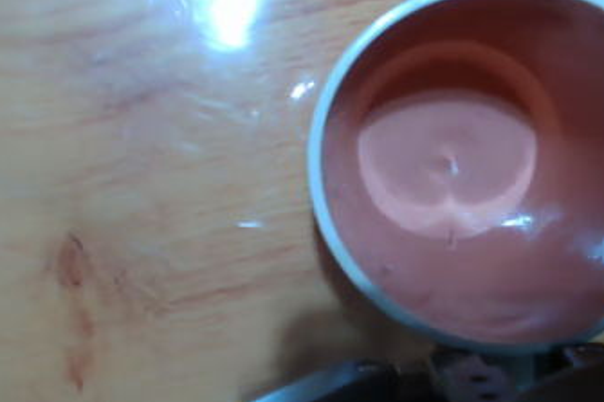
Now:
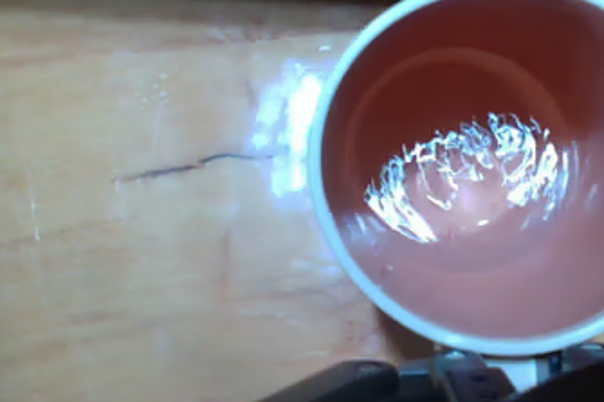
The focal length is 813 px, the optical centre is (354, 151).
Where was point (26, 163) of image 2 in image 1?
out of view
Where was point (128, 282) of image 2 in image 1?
out of view
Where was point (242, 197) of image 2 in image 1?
out of view
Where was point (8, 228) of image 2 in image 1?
out of view
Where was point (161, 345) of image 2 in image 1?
out of view
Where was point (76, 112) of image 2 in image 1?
out of view
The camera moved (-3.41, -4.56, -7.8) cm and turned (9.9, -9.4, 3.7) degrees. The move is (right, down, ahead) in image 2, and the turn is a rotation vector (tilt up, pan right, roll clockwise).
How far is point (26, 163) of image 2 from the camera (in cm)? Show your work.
Same point in image 1: out of view, so can't triangulate
Depth ~ 37.4 cm
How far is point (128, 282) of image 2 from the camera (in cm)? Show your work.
Same point in image 1: out of view, so can't triangulate
Depth ~ 36.4 cm
